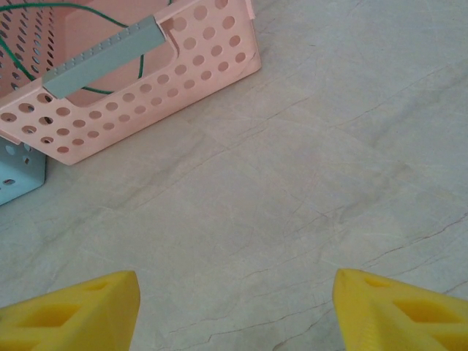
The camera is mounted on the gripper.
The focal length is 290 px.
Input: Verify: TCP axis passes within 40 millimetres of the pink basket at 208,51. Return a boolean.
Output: false
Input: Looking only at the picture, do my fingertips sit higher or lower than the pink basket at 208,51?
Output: In the picture, the fingertips appear lower than the pink basket at 208,51.
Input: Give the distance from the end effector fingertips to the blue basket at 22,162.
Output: Looks like 232 millimetres.
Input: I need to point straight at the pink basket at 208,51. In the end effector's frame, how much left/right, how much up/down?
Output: Move the gripper 17 millimetres to the left and 63 millimetres up.
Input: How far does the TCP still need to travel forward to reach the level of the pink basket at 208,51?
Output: The pink basket at 208,51 is 149 millimetres ahead.
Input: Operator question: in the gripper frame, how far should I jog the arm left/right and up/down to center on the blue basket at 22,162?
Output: The in-plane displacement from the gripper axis to the blue basket at 22,162 amounts to 176 millimetres to the left and 22 millimetres down.
